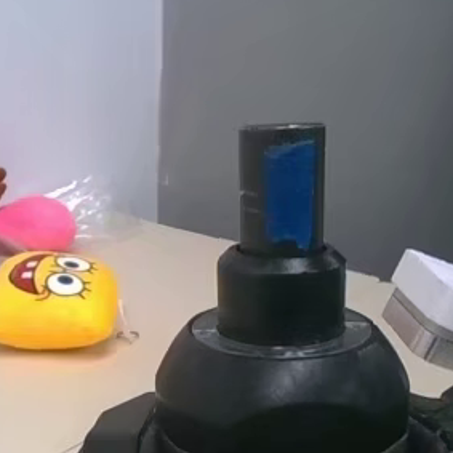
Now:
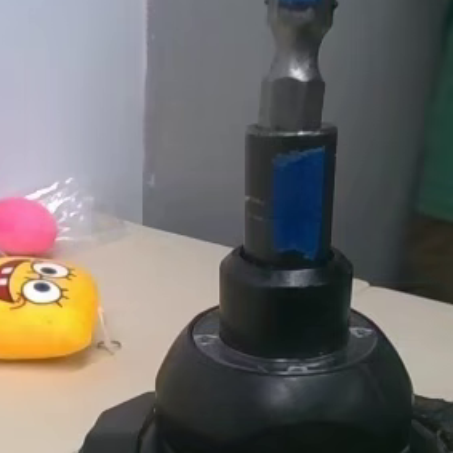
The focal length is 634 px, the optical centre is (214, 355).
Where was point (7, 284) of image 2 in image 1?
[32, 276]
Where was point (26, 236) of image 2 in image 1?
[46, 233]
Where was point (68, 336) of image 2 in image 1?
[89, 327]
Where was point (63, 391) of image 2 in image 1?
[85, 378]
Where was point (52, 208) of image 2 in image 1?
[71, 206]
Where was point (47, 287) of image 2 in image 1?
[70, 280]
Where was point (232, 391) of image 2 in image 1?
moved
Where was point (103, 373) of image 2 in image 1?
[121, 362]
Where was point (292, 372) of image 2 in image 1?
moved
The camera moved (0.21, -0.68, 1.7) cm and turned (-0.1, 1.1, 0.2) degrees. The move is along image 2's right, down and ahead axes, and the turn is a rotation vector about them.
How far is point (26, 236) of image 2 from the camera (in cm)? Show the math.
Same point in image 1: (46, 233)
Lens distortion: small
With the camera's turn undone = (46, 233) rotated by (0.1, -1.1, -0.2) degrees = (32, 232)
Parallax in x = 32 − 26 = 6 px, too small to triangulate
Depth by eye ≈ 57.8 cm
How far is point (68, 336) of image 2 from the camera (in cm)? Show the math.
Same point in image 1: (89, 327)
Lens distortion: small
With the camera's turn undone = (89, 327) rotated by (0.1, -1.1, -0.2) degrees = (76, 326)
Parallax in y = 326 − 336 = -10 px
Pixels from centre = 326 − 355 = -29 px
Depth = (focal length × move down − pixels from centre × move ahead) ÷ parallax = (634 × (-0.68) − (-29) × 1.7) ÷ (-10) = (-431.12 − (-49.3)) ÷ (-10) = -381.82 ÷ (-10) = 38.2 cm
